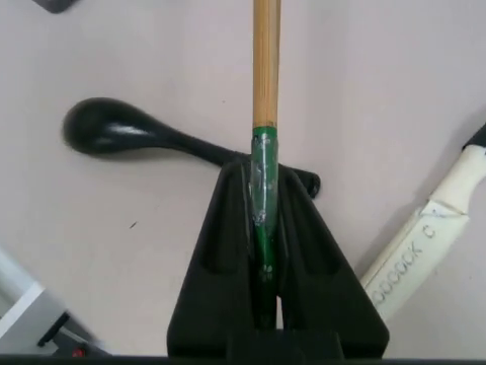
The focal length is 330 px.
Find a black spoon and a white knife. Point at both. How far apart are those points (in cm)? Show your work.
Black spoon: pixel (108, 128), depth ≈ 21.3 cm
White knife: pixel (406, 263), depth ≈ 21.9 cm
Gap in the image plane ≈ 21.3 cm
Depth gap = 21.9 - 21.3 = 0.6 cm
Straight-line distance = sqrt(gap in the image plane^2 + depth gap^2) = sqrt(21.3^2 + 0.6^2) = 21.3 cm
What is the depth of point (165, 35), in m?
0.275
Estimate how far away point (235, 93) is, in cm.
25.8
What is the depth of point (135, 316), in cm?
19.6
